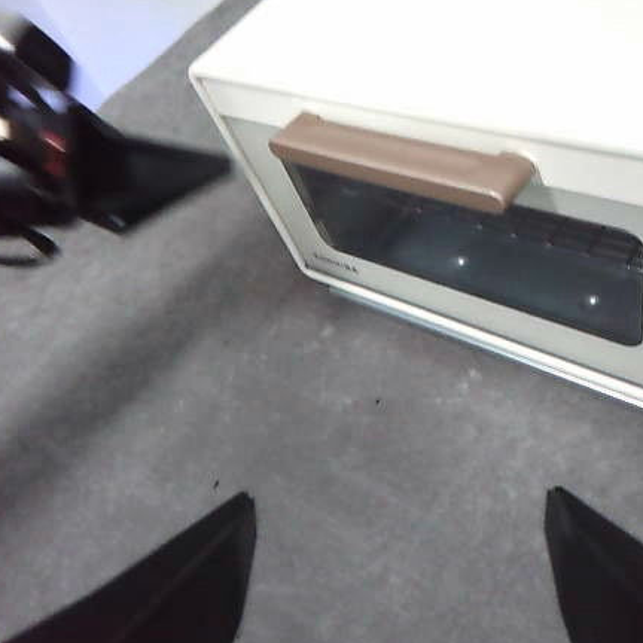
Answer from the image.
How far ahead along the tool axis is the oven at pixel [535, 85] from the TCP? 19.8 cm
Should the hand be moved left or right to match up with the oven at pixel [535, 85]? right
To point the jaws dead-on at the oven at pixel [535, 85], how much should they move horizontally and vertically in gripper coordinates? 5.6 cm right, 7.4 cm up
